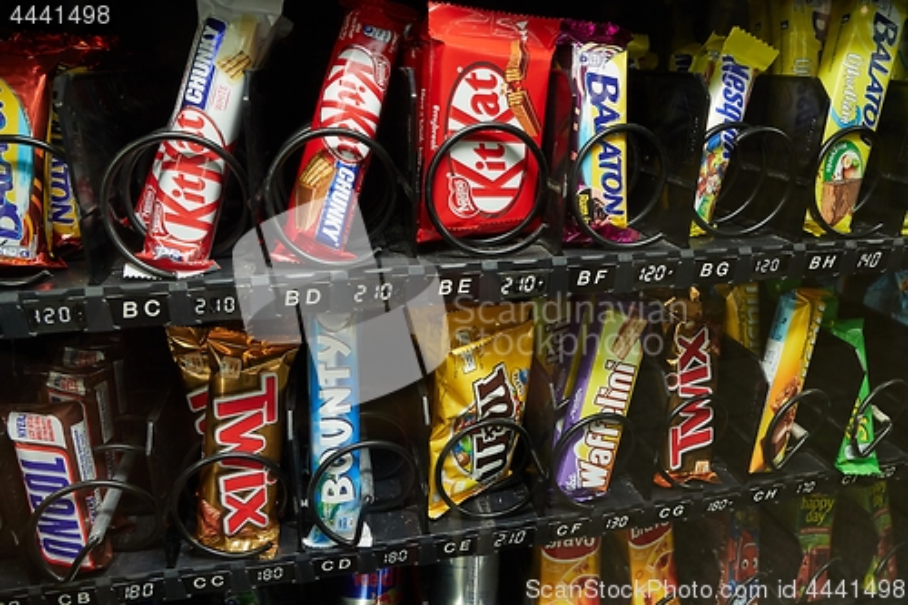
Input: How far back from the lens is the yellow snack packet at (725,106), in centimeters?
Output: 72.7
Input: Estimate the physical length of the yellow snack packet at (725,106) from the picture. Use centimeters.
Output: 14.1
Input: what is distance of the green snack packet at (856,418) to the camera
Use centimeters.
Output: 82.2
